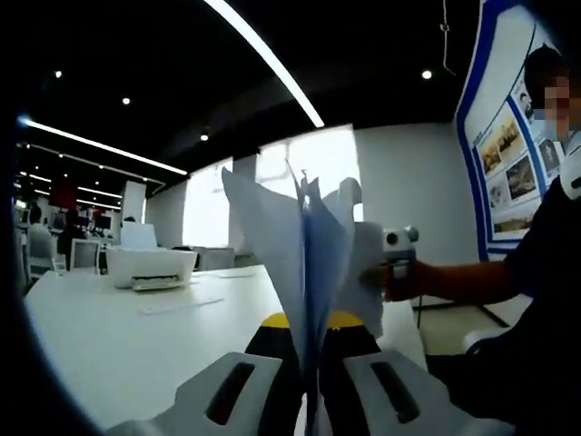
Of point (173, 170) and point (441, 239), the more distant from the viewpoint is point (173, 170).
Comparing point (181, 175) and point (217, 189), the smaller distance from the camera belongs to point (217, 189).
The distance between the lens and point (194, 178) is 3.96 m.
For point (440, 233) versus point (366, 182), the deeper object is point (366, 182).
